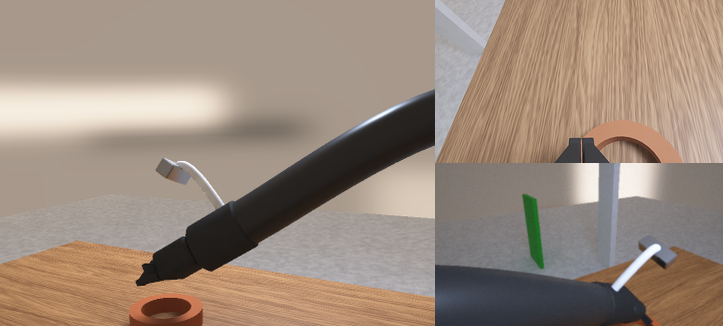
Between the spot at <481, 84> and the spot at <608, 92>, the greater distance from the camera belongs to the spot at <481, 84>.
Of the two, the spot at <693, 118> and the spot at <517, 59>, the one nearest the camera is the spot at <693, 118>.
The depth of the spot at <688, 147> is 18.2 centimeters.
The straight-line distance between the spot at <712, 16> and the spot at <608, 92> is 17.9 centimeters.
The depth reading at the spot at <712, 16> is 24.5 centimeters.
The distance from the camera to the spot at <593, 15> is 32.0 centimeters.
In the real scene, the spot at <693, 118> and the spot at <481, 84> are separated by 33.4 centimeters, point to point.
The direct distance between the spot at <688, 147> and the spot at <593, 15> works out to 24.7 centimeters.
